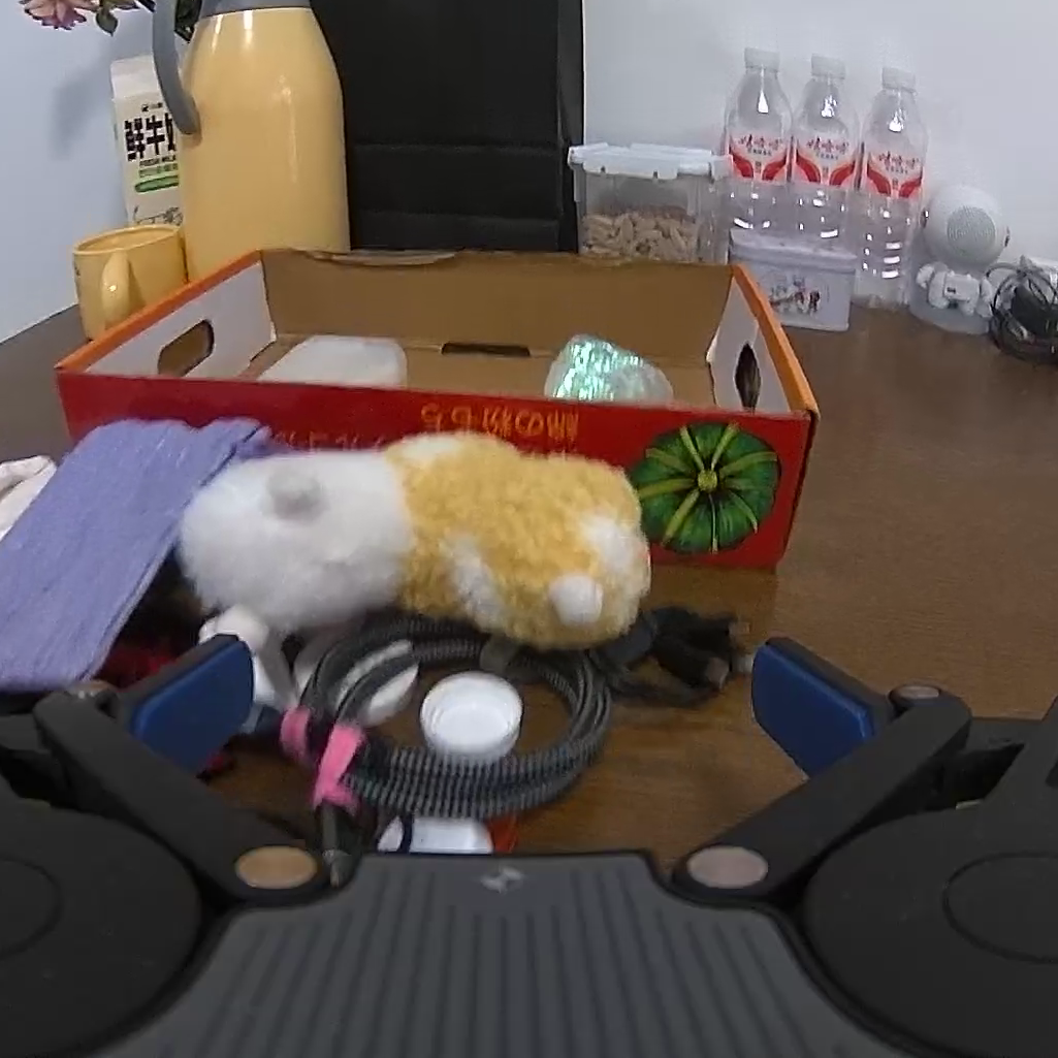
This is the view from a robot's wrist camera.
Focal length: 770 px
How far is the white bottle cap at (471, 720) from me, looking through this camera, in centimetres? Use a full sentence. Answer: From the lens, the white bottle cap at (471, 720) is about 21.8 cm away.
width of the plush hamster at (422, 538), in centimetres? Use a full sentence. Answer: In reality, the plush hamster at (422, 538) is 5.4 cm wide.
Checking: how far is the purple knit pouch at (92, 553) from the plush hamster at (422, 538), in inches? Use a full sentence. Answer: The vector from the purple knit pouch at (92, 553) to the plush hamster at (422, 538) has a length of 4.5 in.
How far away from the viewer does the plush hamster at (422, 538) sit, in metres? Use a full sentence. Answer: In camera coordinates, the plush hamster at (422, 538) has a depth of 0.215 m.
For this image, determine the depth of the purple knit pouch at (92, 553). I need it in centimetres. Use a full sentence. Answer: The distance from the camera to the purple knit pouch at (92, 553) is 22.6 cm.
